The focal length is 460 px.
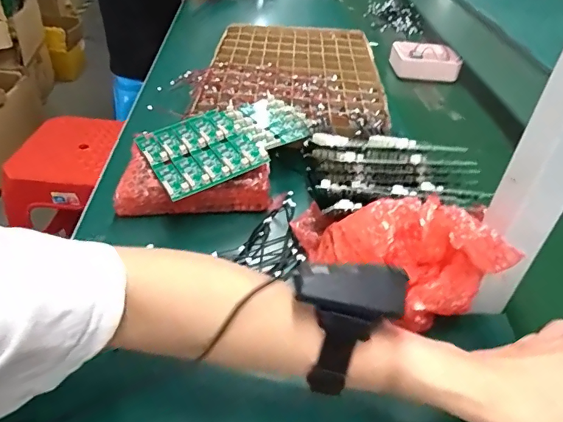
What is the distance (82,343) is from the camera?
27.9 centimetres

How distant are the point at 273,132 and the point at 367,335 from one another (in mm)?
354

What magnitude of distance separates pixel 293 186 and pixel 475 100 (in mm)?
461

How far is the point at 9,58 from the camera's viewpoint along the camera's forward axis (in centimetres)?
183.8

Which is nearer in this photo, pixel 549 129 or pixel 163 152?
pixel 549 129

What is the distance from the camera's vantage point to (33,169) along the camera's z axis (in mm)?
1079

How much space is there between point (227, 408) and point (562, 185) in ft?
1.073

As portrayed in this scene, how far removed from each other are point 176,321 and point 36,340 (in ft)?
0.288

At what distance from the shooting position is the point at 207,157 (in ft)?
1.776

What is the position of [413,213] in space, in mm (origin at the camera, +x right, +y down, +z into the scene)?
(117, 2, 404)

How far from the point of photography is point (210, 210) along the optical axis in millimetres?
541

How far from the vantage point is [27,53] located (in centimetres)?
201.5

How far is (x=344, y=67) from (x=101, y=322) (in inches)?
25.93

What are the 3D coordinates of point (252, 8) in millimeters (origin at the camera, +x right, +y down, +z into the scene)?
(-83, -576, 1294)

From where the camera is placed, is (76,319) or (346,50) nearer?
(76,319)

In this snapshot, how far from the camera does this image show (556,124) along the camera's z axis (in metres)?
0.326

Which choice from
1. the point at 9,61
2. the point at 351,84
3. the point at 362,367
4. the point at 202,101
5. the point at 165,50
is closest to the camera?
the point at 362,367

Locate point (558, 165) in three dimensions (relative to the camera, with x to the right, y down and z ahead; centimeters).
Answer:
(20.6, -3.4, 33.9)

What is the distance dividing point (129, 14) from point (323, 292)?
1213 mm

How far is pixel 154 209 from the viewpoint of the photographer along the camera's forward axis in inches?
20.66

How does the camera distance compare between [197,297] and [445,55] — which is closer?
[197,297]

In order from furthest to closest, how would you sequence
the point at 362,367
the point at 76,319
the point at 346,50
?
the point at 346,50 → the point at 362,367 → the point at 76,319

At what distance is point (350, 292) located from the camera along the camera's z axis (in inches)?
11.29
